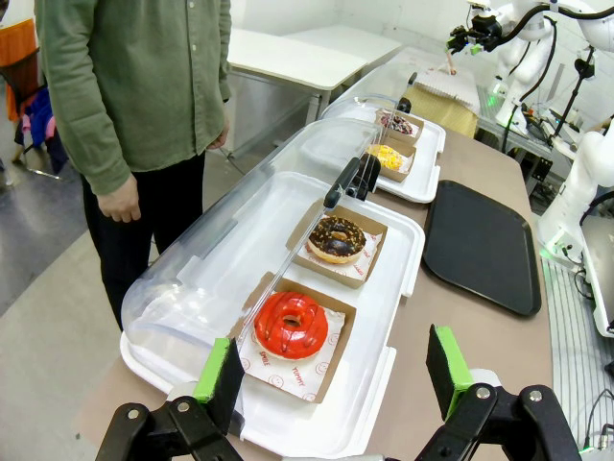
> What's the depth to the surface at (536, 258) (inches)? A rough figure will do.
Roughly 25in.
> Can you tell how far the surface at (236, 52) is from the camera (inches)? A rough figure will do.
Roughly 52in.
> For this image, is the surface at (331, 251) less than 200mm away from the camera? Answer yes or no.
No.
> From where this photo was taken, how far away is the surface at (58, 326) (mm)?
Roughly 1136mm.
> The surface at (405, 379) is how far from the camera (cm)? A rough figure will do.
Roughly 42cm.
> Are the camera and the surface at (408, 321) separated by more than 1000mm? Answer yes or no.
No.
